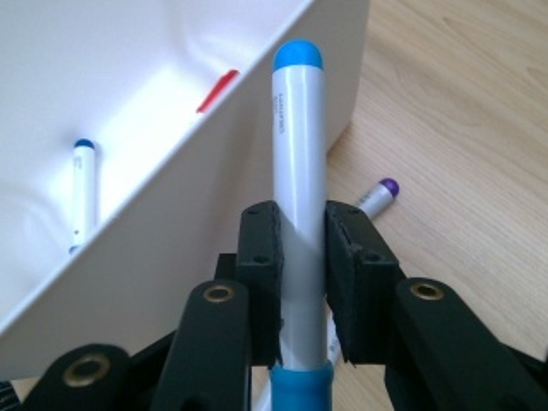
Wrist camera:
Of the surface at <297, 382> and the surface at <115, 244>, the one in front from the camera's view is the surface at <297, 382>.
The segment joining the blue-capped marker seen at <298, 161> and the surface at <21, 196> has a length of 0.256 m.
Between the surface at <235, 327> and the blue-capped marker seen at <298, 161>, the more distant from the lens is the blue-capped marker seen at <298, 161>.
